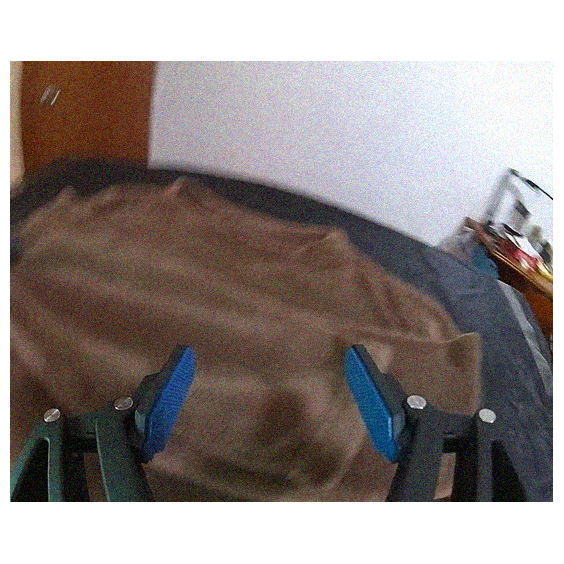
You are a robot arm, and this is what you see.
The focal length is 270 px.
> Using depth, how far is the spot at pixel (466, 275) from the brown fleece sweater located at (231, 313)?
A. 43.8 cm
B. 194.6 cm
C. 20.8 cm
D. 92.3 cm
A
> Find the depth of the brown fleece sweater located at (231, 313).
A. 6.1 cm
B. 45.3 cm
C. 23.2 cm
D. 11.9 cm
C
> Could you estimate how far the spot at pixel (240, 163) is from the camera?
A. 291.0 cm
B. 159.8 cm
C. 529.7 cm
B
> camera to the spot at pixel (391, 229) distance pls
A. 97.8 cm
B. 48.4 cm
B
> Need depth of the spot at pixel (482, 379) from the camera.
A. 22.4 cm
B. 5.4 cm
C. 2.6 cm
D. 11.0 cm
A
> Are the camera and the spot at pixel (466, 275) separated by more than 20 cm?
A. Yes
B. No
A
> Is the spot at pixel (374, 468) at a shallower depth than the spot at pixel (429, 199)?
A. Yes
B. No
A
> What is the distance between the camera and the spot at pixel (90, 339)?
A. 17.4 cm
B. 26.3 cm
A
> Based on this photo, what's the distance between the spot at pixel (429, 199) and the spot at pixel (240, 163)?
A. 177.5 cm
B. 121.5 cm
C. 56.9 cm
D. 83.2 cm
B
